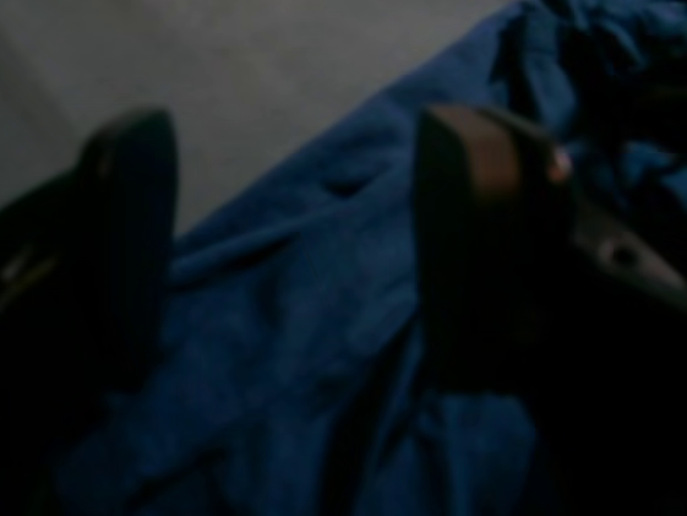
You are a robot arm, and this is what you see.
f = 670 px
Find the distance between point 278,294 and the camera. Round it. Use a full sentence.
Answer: Seen from the camera, point 278,294 lies at a depth of 0.24 metres.
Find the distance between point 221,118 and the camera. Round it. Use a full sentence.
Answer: Seen from the camera, point 221,118 lies at a depth of 0.24 metres.
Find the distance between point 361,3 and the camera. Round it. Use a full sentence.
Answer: Seen from the camera, point 361,3 lies at a depth of 0.29 metres.
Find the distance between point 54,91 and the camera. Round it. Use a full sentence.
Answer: Seen from the camera, point 54,91 lies at a depth of 0.21 metres.
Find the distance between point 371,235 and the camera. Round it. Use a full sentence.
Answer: Seen from the camera, point 371,235 lies at a depth of 0.26 metres.
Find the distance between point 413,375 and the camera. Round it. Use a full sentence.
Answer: Seen from the camera, point 413,375 lies at a depth of 0.26 metres.
